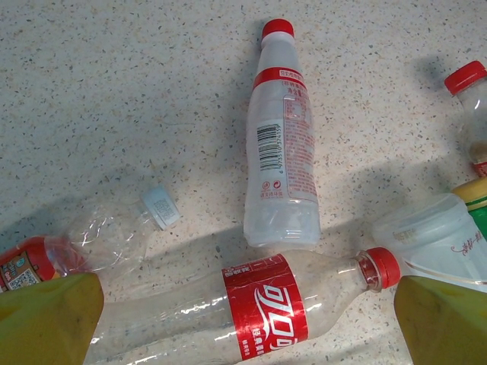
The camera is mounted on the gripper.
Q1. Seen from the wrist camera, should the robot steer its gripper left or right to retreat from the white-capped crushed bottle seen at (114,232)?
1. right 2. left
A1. 1

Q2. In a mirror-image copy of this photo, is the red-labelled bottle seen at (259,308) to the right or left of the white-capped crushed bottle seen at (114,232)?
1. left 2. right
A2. 1

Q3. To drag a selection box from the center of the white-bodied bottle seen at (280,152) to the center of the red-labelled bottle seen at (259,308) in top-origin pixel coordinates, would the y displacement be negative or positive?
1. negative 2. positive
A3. 2

